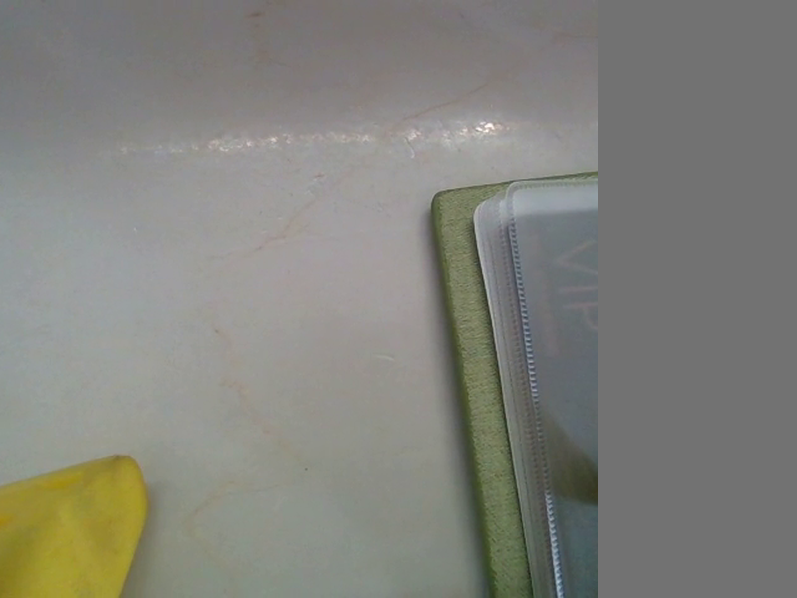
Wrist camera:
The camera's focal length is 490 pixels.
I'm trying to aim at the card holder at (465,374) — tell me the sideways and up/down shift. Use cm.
Go 1.8 centimetres to the right and 1.1 centimetres up.
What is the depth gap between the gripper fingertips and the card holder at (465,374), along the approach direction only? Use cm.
Still 1.9 centimetres.
